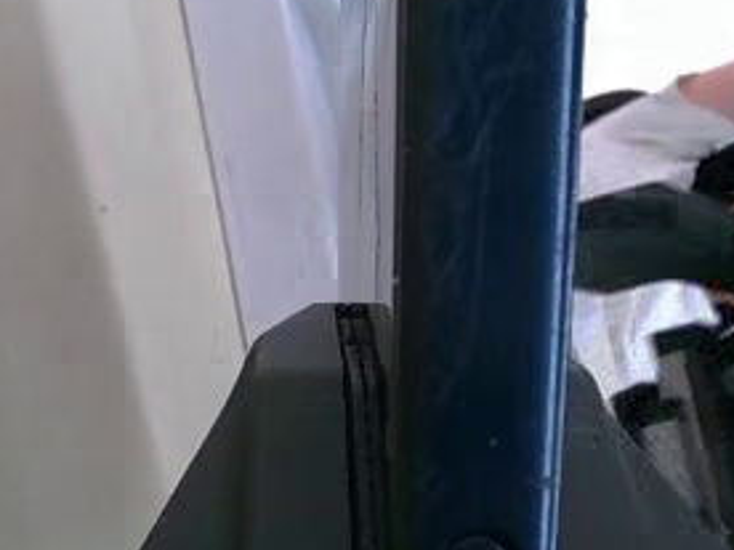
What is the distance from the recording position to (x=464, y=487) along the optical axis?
60mm

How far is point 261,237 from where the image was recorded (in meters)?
0.249

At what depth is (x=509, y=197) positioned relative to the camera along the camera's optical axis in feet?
0.192

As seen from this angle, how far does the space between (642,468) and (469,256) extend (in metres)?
0.025

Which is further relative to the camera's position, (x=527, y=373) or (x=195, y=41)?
(x=195, y=41)

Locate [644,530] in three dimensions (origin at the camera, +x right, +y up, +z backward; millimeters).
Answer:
(18, -17, -70)

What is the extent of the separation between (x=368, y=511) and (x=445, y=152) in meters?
0.024

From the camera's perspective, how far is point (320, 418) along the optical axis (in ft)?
0.236

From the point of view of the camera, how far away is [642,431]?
21.1 cm

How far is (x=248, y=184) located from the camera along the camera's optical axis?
24.8 centimetres

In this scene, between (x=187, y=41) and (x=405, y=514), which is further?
(x=187, y=41)

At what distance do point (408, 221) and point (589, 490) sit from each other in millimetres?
25

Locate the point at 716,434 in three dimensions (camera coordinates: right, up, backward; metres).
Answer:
(0.066, -0.030, -0.205)

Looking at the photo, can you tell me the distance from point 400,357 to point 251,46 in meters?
0.196

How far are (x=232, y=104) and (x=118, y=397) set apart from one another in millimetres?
84

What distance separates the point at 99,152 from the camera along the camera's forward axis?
0.664 ft

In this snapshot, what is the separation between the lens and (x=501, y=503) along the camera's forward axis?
6.0 centimetres

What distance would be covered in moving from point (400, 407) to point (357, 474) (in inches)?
0.44

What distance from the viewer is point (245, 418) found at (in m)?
0.074

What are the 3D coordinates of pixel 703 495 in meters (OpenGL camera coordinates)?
(0.063, -0.042, -0.204)
